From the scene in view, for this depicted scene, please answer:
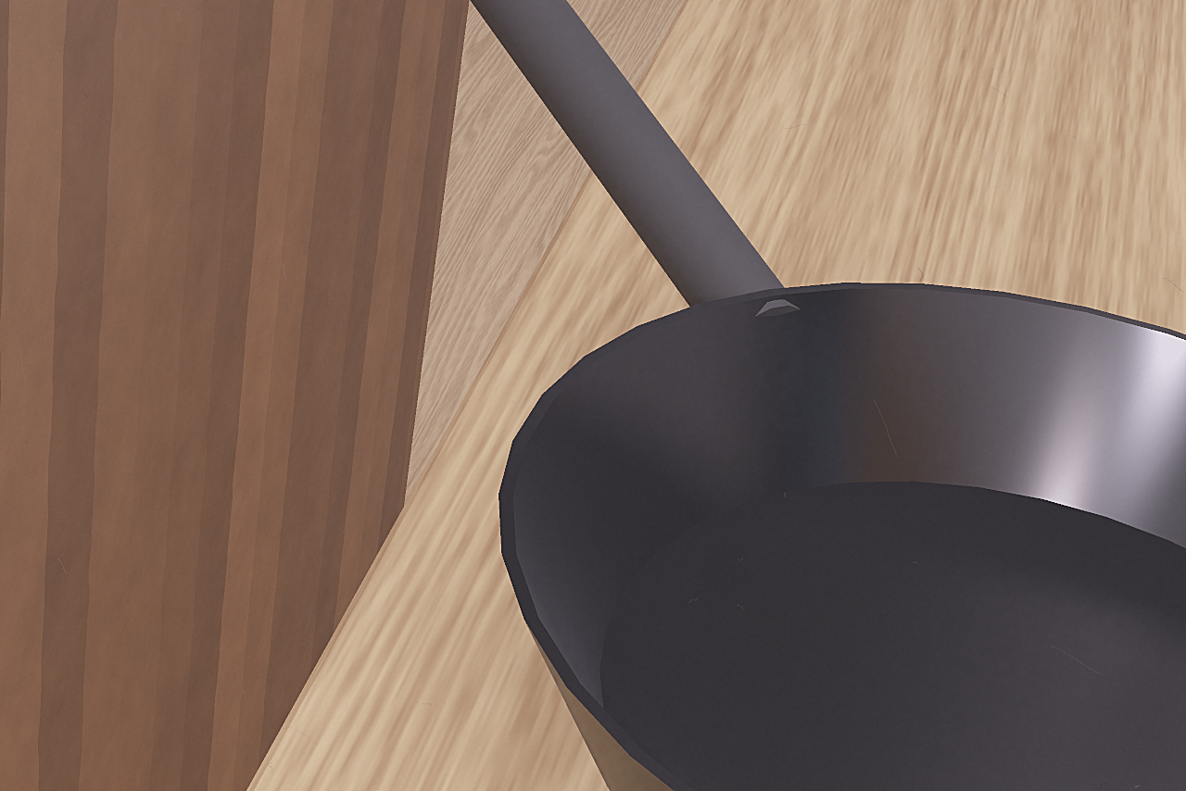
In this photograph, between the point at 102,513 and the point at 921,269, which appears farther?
the point at 102,513

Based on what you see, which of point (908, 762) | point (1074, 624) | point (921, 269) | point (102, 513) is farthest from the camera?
point (102, 513)

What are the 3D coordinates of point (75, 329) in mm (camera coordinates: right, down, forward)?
(-251, -32, 1181)

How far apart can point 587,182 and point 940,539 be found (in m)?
0.193

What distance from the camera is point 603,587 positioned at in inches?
21.14

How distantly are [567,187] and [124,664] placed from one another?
4.570ft

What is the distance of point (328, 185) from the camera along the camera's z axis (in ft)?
5.246

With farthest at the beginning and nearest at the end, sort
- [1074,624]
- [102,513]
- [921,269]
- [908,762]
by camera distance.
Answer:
1. [102,513]
2. [921,269]
3. [1074,624]
4. [908,762]

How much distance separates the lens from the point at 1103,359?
60.4 cm

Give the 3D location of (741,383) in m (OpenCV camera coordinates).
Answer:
(0.036, -0.003, 0.583)

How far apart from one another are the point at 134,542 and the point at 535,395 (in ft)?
2.587

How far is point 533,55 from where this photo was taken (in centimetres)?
65.6

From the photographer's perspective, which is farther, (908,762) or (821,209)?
(821,209)

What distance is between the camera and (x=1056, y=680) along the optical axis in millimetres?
542

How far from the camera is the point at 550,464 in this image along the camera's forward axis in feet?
1.722

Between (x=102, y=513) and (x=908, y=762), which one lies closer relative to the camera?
(x=908, y=762)

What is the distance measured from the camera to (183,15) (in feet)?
4.022

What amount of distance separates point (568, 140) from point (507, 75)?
17.5 centimetres

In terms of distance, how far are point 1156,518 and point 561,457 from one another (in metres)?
0.161

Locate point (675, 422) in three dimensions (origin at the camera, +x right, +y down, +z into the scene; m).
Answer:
(0.019, 0.006, 0.570)

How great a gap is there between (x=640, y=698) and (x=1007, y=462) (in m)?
0.138

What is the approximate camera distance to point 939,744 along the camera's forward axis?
516 mm

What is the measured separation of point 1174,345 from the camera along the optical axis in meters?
0.600
